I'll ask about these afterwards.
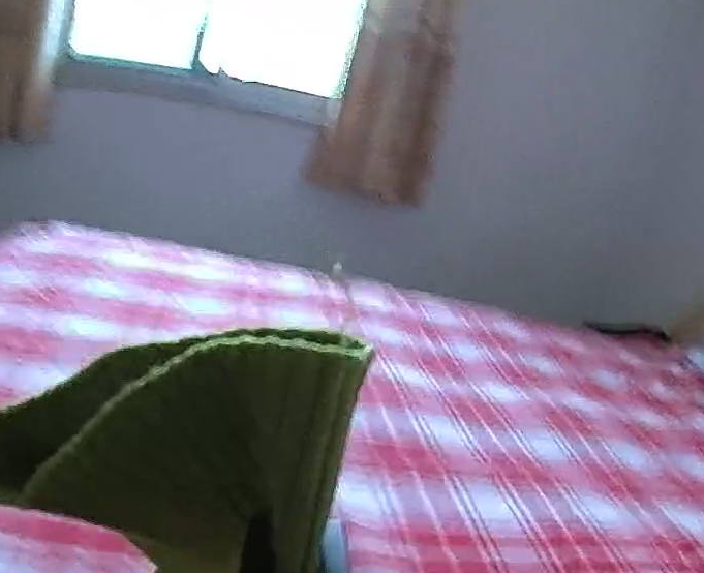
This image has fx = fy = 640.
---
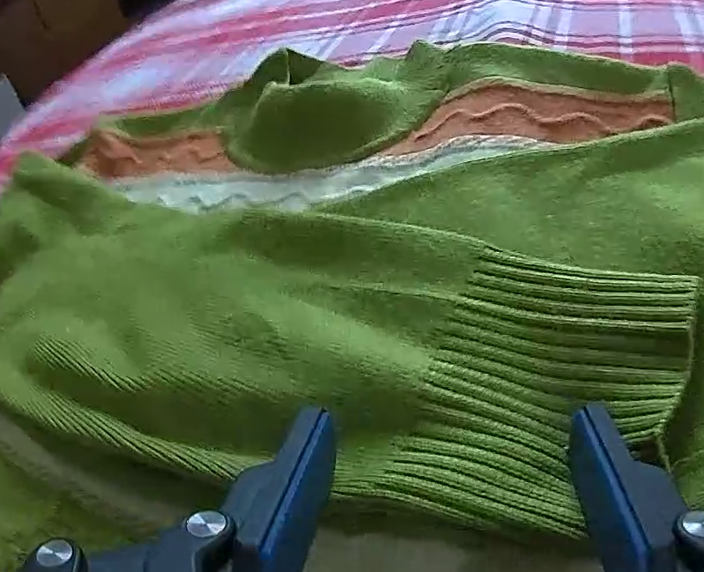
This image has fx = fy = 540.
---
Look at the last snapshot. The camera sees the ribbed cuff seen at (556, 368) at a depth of 12 centimetres.
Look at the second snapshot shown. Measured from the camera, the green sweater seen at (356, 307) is 16 centimetres away.
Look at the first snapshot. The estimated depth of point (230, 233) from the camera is 210 centimetres.
